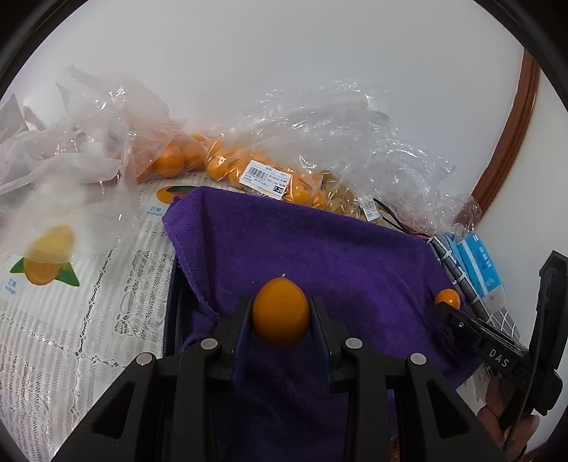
versus the fruit seen at (x=280, y=311), the purple towel seen at (x=377, y=279) in camera depth: farther
from the camera's view, the fruit seen at (x=280, y=311) is, relative to the purple towel seen at (x=377, y=279), on the left.
